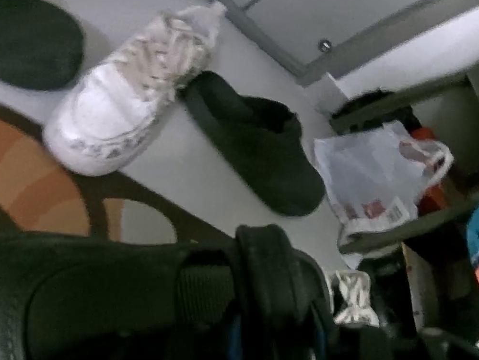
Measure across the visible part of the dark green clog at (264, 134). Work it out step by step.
Real span ~ 12.4 cm
Endpoints: (229, 165), (292, 112)
Span in pixels = sqrt((292 - 229)**2 + (165 - 112)**2) = 82 px
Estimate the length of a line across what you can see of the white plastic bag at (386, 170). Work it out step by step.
Real span ~ 19.9 cm
Endpoints: (373, 128), (403, 224)
Span in pixels = sqrt((403 - 373)**2 + (224 - 128)**2) = 101 px
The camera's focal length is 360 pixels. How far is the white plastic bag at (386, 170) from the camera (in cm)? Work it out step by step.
Distance = focal length * real span / span in pixels = 360 * 19.9 / 101 = 70.9 cm
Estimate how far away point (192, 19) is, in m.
0.406
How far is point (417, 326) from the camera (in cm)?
60.5
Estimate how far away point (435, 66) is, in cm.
75.3
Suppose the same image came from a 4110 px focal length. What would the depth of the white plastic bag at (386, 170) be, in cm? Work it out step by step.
Distance = focal length * real span / span in pixels = 4110 * 19.9 / 101 = 809.8 cm
